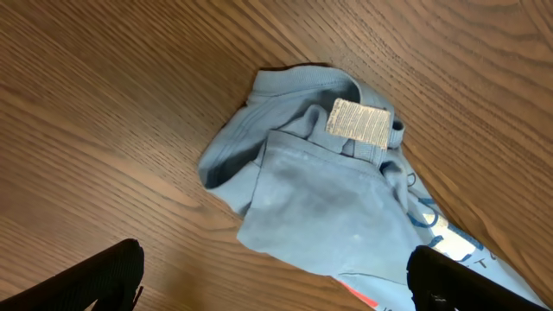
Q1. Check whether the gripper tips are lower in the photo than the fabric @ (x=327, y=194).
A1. Yes.

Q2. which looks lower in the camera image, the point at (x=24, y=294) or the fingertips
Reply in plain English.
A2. The point at (x=24, y=294) is lower in the camera image.

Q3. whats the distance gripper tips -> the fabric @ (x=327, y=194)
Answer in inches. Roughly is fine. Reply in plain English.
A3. The distance separating the fabric from the fingertips is 5 inches.

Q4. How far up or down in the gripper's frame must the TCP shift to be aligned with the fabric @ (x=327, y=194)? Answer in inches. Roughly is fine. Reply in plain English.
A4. For the arm to point straight at the fabric @ (x=327, y=194), its up/down shift in gripper coordinates is 2 inches down.

